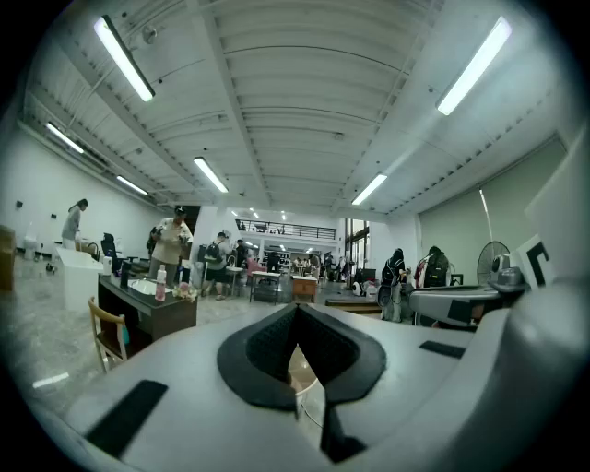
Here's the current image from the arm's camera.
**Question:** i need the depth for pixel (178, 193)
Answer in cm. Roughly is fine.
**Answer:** ~375 centimeters

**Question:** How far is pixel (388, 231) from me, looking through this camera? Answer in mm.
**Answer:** ~4102 millimeters

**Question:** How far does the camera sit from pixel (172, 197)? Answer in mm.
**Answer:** ~3832 millimeters

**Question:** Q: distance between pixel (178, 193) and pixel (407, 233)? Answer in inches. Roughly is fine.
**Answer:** ~284 inches

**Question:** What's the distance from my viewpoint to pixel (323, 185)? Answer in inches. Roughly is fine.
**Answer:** ~118 inches

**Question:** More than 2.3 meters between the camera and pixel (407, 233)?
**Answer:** Yes

